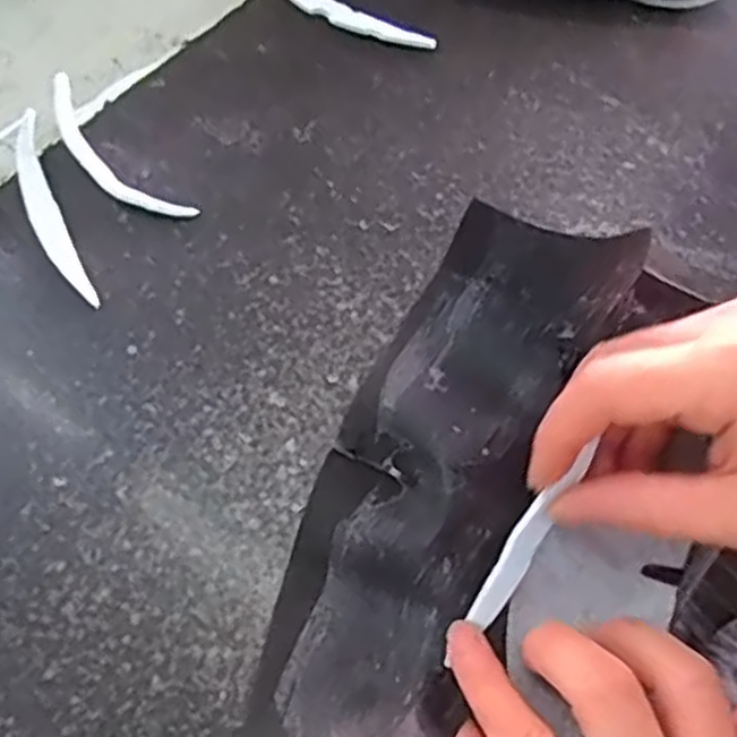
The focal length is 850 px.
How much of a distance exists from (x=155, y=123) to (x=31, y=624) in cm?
20.5

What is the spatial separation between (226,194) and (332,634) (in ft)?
0.586

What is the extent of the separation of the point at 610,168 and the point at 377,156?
99 mm

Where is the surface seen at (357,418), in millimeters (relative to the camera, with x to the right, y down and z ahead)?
(-4, 16, 283)

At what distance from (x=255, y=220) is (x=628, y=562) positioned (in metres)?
0.191

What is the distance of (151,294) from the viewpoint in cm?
32.8

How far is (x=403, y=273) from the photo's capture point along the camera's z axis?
338mm

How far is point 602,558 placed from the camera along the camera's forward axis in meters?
0.288

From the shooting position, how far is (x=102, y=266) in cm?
33.0

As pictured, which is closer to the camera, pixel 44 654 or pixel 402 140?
pixel 44 654

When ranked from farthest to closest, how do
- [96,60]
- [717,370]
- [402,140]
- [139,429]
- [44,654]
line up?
[96,60], [402,140], [139,429], [44,654], [717,370]

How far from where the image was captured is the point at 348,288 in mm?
333

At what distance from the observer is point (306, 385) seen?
31.5cm

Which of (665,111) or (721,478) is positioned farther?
(665,111)

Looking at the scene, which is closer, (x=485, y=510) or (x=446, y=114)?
(x=485, y=510)

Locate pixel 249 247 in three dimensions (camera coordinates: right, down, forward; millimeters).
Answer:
(-47, -48, 340)

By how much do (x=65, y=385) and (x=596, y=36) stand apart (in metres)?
0.279

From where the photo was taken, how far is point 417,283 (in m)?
0.336

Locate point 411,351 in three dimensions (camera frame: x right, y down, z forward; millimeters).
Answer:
(15, -6, 292)

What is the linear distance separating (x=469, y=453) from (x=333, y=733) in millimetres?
96

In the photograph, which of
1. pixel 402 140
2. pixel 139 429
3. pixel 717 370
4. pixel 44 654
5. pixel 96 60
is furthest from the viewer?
pixel 96 60

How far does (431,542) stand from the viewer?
27.4 cm

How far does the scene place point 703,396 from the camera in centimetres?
22.7
